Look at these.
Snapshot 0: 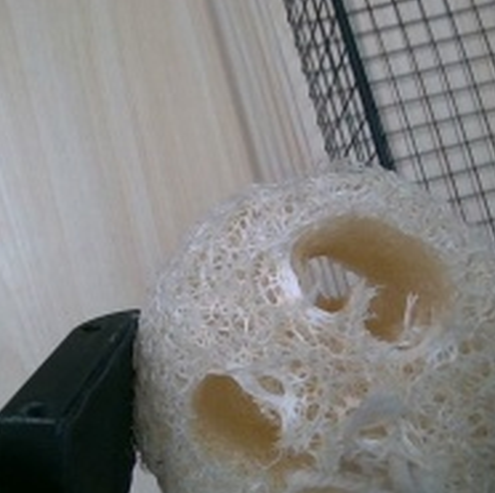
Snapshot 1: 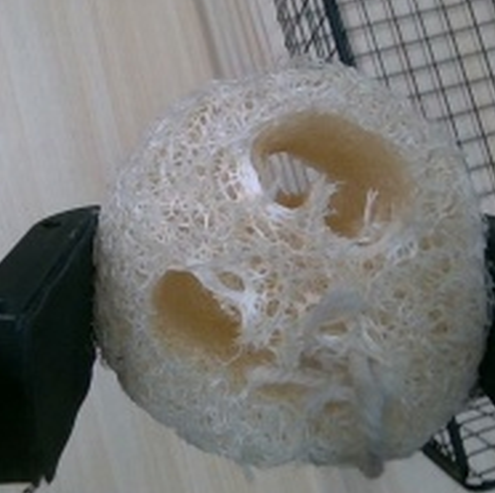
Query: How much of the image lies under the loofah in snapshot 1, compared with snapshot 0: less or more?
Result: more
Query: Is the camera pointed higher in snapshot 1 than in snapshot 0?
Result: no
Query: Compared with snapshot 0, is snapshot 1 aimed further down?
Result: yes
